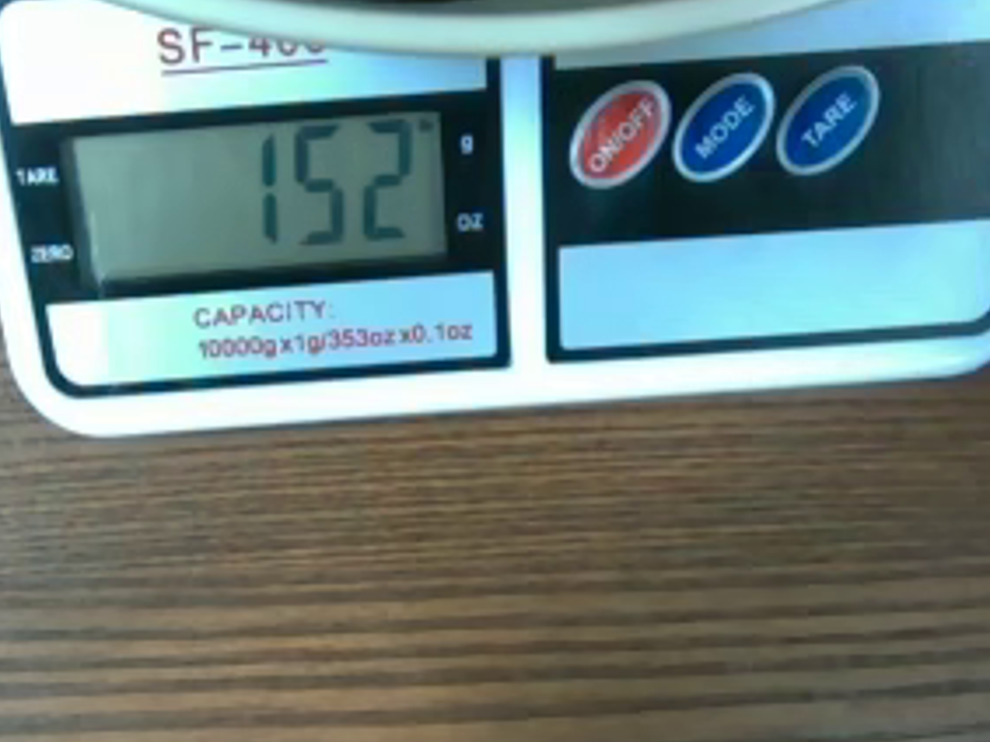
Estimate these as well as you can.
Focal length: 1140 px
Whats the length of the display
Answer: 5.0 cm.
I'm curious how wide the display is.
Answer: 1.9 cm.
